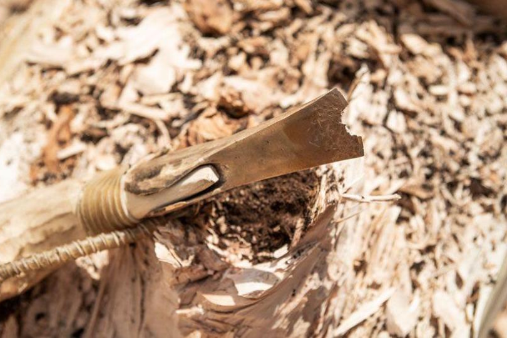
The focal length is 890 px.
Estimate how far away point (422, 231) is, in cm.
66.8
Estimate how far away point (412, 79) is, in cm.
73.9
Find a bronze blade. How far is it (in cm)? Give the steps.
Pixel: (256, 151)
Opposite edges: (125, 188), (345, 128)
Size in pixels = √((345 - 125)² + (188 - 128)²) = 228 px
Real size ≈ 13.5 cm
Distance from the camera = focal length · real size / size in pixels = 890 · 13.5 / 228 = 52.7 cm
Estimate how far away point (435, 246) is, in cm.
67.1
